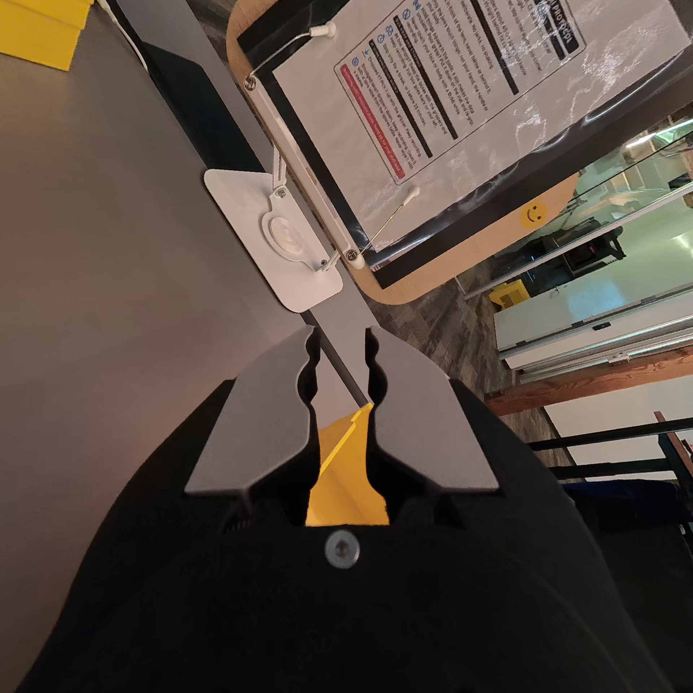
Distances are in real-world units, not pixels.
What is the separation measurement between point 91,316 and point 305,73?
0.989 feet

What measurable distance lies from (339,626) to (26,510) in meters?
0.254

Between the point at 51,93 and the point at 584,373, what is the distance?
10.334 ft

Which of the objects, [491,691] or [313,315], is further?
[313,315]

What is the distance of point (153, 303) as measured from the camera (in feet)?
0.926

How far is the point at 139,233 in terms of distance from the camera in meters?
0.297

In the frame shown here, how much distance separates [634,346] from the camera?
11.652 ft

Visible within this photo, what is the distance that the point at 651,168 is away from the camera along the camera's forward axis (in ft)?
10.975

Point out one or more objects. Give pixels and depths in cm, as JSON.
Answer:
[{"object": "white mounting plate", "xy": [277, 240], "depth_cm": 42.8}, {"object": "printed sheet", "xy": [431, 94], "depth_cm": 27.3}, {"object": "yellow smiley sticker", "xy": [534, 214], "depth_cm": 28.6}, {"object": "grey wall", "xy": [94, 262], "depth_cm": 25.8}]

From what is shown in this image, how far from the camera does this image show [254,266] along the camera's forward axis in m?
0.393

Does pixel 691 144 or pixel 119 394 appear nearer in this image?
pixel 119 394

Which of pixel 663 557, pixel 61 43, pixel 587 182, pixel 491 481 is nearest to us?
pixel 491 481

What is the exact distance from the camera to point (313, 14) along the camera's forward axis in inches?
10.77

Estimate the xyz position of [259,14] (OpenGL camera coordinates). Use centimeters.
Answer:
(-8.4, 32.3, -28.3)

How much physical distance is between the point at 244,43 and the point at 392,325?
1883 millimetres

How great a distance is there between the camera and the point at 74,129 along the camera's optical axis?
0.939 feet

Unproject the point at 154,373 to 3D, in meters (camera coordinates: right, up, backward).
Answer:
(-0.173, -0.024, -0.262)

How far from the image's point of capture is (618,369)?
2.253m
